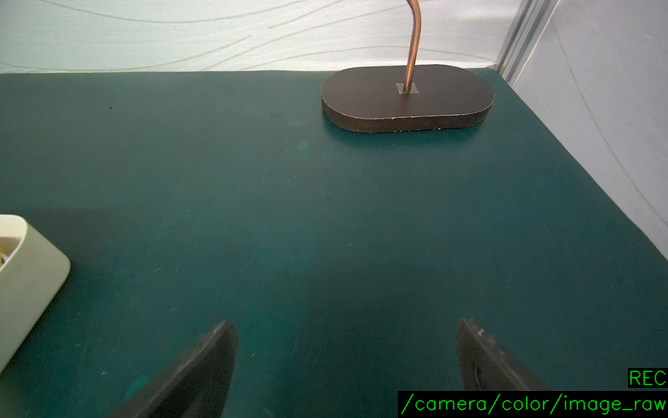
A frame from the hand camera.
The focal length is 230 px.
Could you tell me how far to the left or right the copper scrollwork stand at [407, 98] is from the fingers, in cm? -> Right: 8.6 cm.
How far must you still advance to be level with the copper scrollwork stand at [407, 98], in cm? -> Around 26.3 cm.
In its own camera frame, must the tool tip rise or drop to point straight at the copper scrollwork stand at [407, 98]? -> Up.
